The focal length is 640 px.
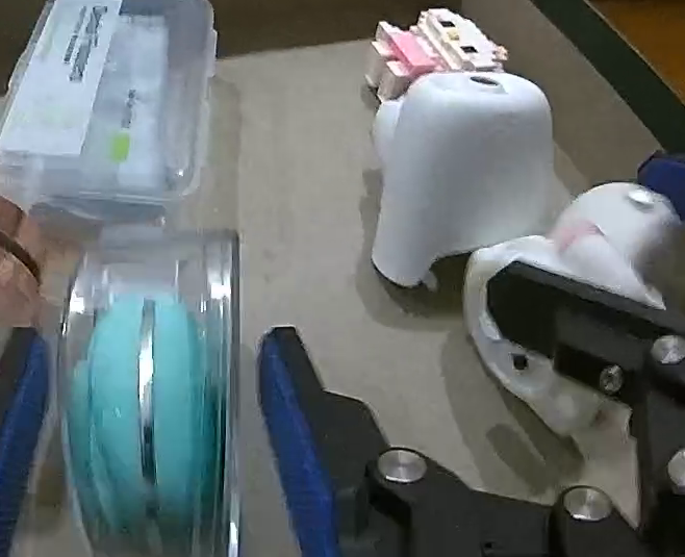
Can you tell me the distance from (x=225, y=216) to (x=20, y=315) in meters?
0.077

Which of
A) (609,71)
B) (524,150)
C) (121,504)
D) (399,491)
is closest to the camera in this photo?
(399,491)

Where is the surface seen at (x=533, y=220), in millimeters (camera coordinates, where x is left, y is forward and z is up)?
(-57, 185, 15)

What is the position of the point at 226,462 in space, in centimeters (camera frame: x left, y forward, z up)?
(1.9, 11.1, -3.3)

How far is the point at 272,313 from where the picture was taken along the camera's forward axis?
179 mm

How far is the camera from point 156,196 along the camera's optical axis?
0.162m

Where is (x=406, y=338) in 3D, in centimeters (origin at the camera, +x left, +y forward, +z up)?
(-1.9, 18.5, -1.7)

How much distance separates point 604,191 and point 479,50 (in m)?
0.084

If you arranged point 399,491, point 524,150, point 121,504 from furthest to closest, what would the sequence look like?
point 524,150 > point 121,504 > point 399,491

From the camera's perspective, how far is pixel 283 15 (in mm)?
242

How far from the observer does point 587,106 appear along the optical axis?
227mm

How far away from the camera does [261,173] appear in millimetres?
206

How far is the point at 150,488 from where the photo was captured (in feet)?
0.348

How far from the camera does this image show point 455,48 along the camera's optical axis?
22.3cm

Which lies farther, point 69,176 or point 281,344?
point 69,176

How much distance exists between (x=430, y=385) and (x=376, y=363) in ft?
0.055

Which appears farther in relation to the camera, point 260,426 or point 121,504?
point 260,426

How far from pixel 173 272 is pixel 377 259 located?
81 mm

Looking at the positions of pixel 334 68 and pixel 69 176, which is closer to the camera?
pixel 69 176

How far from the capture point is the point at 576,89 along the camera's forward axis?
0.752 ft

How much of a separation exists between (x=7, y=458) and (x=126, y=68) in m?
0.134

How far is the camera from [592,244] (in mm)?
151

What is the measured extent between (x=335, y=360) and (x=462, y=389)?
0.038m
